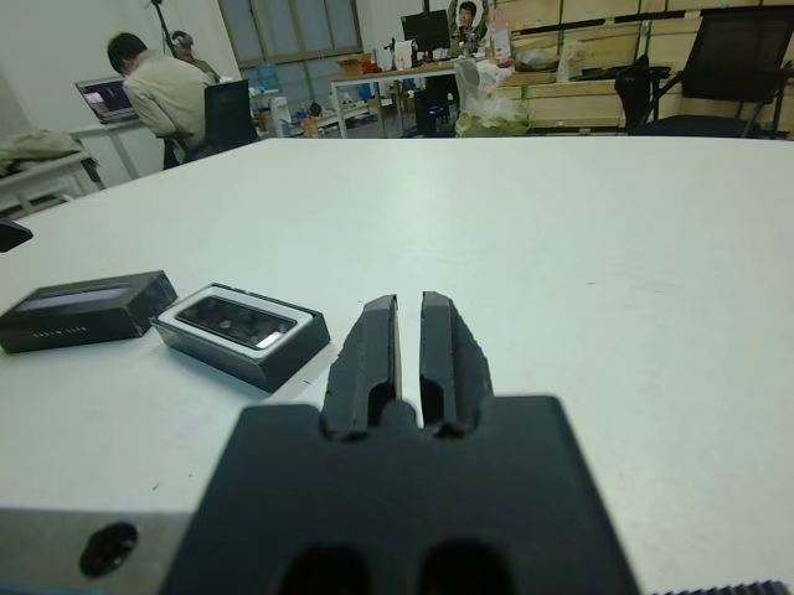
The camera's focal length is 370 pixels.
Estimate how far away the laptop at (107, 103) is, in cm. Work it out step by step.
True size ~ 26.7 cm
Endpoints: (98, 80), (114, 121)
Apparent size = sqrt((114 - 98)**2 + (121 - 80)**2) = 44 px
Depth = focal length * true size / apparent size = 370 * 26.7 / 44 = 224.5 cm
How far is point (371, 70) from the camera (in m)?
3.313
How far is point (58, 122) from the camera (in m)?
2.611
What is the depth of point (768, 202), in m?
0.301
